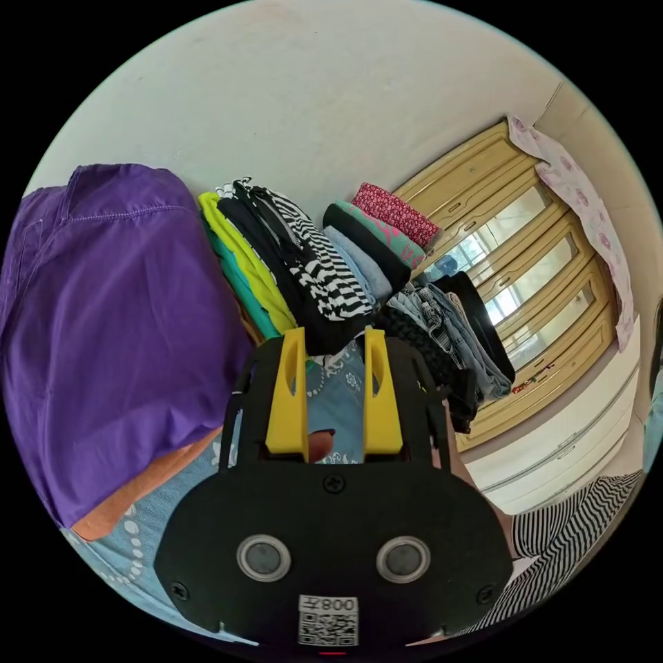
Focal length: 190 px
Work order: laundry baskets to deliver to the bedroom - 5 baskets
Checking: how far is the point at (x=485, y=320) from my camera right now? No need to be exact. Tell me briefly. Roughly 0.45 meters from the viewpoint.
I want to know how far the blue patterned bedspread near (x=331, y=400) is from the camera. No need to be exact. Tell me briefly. Roughly 0.31 meters from the viewpoint.
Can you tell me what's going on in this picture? A black gripper with yellow jaws is held over a bed where folded clothes are stacked in piles near a wall.
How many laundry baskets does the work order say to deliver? The work order says to deliver 5 baskets.
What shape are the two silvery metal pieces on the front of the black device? Round
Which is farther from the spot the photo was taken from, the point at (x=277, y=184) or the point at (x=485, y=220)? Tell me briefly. It would be the point at (x=485, y=220).
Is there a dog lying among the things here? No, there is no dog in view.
